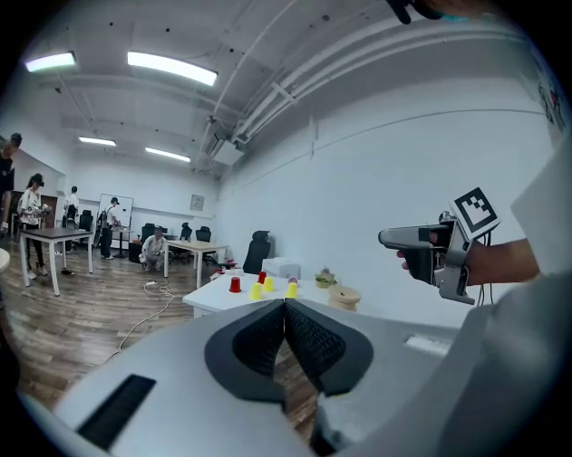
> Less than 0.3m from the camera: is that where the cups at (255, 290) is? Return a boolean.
False
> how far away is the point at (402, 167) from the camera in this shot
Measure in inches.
31.7in
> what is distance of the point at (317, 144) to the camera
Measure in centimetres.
147.5cm
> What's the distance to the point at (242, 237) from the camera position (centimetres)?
267.4cm
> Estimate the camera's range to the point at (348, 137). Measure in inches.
46.1in
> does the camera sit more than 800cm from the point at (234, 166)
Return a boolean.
False
